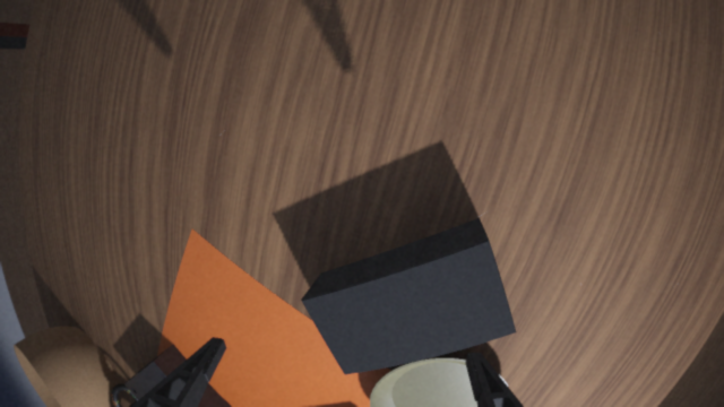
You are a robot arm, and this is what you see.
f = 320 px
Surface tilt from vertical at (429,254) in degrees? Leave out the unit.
1
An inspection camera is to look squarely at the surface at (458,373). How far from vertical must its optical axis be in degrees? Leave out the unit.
0
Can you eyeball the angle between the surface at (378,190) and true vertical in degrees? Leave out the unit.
90
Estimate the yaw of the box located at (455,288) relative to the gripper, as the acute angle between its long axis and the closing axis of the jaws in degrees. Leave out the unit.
26
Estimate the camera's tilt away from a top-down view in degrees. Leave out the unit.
19
